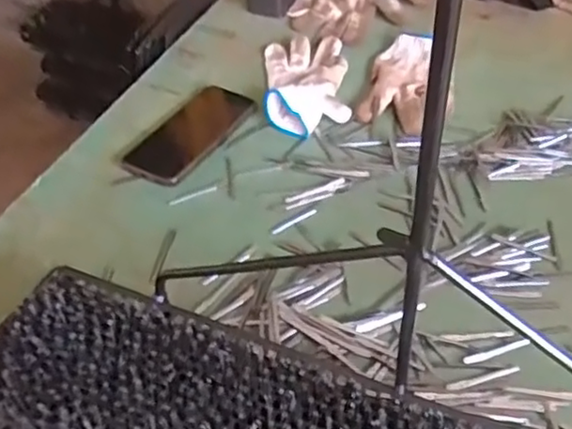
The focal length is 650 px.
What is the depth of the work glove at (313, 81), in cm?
80.3
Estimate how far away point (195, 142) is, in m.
0.735
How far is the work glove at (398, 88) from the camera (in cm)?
80.8
